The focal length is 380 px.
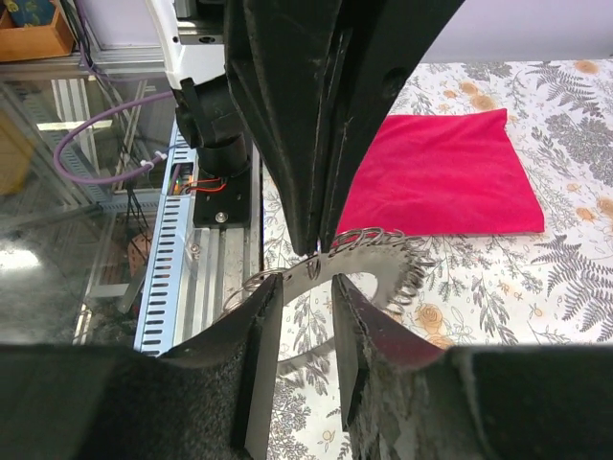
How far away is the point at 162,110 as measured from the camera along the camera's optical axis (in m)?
0.58

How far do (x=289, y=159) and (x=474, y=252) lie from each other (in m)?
0.40

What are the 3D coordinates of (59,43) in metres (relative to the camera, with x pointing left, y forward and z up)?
(0.419, 0.621, 0.320)

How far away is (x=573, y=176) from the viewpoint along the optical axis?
1.709 ft

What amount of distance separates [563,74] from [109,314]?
0.80 m

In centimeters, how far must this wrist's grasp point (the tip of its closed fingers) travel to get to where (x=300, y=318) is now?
26.5

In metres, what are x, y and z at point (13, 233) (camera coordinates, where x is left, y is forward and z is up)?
(0.363, 0.454, 0.001)

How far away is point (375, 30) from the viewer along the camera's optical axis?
0.287 feet

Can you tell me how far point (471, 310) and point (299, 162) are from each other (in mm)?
361

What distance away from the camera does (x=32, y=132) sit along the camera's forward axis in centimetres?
54.7

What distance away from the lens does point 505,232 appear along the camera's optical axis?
0.46 m

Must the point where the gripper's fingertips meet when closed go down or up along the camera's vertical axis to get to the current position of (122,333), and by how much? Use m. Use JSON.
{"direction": "down", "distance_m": 0.086}

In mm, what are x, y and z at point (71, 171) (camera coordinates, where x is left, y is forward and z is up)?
(327, 510, 87)

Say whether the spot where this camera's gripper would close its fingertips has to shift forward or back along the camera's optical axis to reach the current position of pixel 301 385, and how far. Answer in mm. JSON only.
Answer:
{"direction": "forward", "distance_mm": 218}

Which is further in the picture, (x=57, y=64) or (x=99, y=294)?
(x=57, y=64)

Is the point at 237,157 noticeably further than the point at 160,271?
Yes

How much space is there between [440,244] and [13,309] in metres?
0.49

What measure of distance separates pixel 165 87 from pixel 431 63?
0.46 meters

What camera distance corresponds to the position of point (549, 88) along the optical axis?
2.056ft

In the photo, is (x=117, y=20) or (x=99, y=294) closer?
(x=99, y=294)

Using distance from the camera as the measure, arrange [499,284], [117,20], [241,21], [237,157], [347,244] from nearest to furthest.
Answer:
[241,21] < [347,244] < [499,284] < [237,157] < [117,20]

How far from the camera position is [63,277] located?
1.395 feet

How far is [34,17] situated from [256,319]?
80.6cm

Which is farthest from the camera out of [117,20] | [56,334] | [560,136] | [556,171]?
[117,20]

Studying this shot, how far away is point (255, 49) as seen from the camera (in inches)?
3.40

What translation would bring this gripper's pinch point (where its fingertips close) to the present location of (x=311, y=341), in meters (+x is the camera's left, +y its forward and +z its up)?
(-0.003, 0.242, -0.093)

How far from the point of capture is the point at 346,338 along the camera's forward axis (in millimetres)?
103
